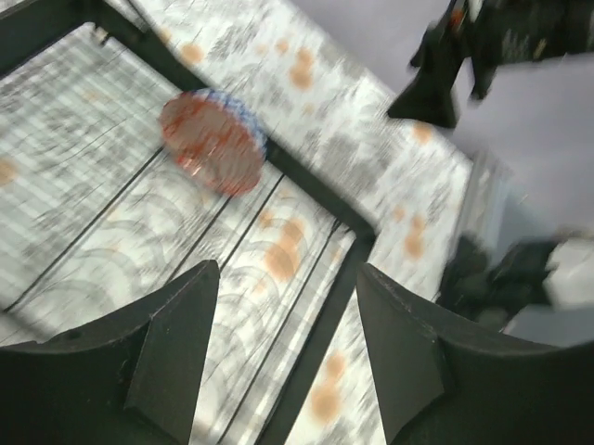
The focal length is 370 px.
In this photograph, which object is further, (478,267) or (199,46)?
(478,267)

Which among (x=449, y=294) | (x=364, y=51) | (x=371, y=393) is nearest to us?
(x=371, y=393)

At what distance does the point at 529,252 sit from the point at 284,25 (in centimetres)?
47.0

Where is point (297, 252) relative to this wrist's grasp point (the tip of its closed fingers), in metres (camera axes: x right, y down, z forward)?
(0.011, 0.015, 0.305)

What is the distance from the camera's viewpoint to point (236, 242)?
421mm

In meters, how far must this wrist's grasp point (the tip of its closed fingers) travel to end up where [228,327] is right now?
0.266

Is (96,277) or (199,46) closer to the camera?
(96,277)

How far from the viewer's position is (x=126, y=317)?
0.088 metres

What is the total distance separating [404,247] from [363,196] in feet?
0.321

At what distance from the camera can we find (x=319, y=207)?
1.601 ft

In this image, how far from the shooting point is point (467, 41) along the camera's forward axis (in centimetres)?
29.6

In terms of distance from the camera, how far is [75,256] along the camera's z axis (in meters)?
0.344

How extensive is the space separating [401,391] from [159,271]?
0.327 m

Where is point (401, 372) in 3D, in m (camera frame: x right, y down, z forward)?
(0.028, 0.036, 0.090)

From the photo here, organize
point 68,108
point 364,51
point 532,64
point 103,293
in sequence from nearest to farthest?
point 532,64
point 103,293
point 68,108
point 364,51

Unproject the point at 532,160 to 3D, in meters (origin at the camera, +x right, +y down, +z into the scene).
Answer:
(0.447, -0.120, 0.663)

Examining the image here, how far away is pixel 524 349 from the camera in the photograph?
61 millimetres

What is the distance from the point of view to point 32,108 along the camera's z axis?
0.360m

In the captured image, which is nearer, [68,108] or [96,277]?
[96,277]

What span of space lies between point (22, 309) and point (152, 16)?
36.7cm

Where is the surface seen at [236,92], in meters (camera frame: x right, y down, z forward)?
(-0.070, -0.175, 0.476)

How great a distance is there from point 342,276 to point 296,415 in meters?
0.160

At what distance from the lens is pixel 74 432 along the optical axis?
0.190 feet

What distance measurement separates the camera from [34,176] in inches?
13.62

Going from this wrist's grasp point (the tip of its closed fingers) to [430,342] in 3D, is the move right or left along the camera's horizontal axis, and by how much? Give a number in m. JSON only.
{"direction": "right", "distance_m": 0.029}

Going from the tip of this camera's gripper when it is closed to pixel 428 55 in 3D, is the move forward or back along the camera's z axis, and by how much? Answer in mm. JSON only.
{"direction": "forward", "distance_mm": 153}

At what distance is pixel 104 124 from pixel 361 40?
0.434 meters
